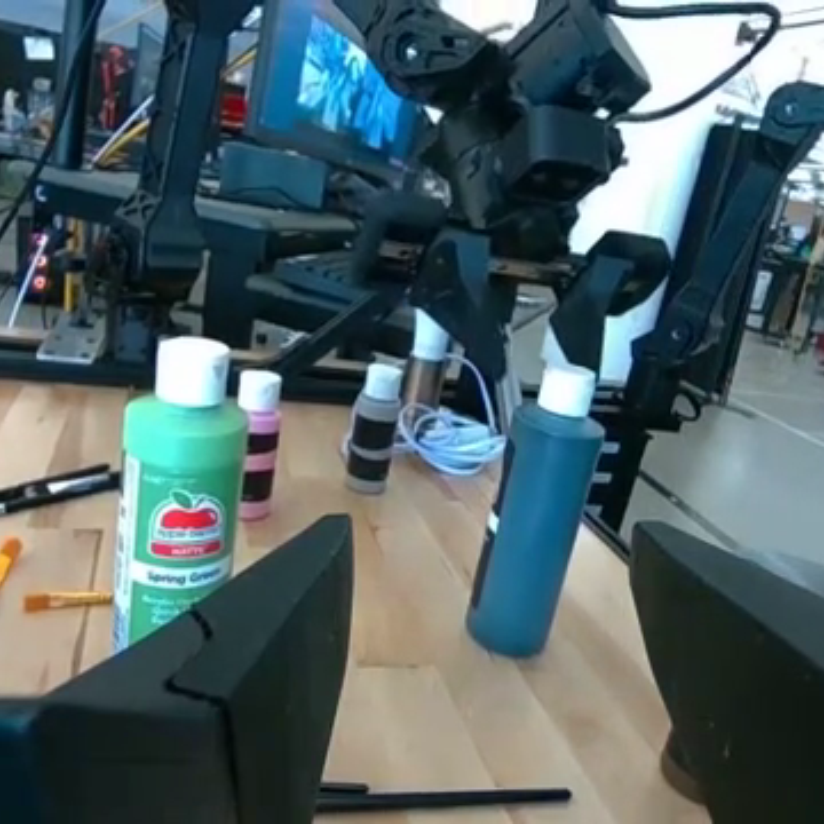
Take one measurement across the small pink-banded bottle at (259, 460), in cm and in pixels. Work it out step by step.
True size ≈ 10.3 cm
Edges: (259, 371), (259, 518)
Size in the image = 518 − 371 = 147 px
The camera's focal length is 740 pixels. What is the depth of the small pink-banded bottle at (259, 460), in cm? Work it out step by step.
Depth = focal length × true size ÷ size in the image = 740 × 10.3 ÷ 147 = 51.9 cm
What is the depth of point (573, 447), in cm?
37.0
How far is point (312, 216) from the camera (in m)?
0.876
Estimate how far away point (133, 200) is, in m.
0.638
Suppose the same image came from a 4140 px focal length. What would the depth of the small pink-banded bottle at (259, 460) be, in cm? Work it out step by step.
Depth = focal length × true size ÷ size in the image = 4140 × 10.3 ÷ 147 = 290.1 cm
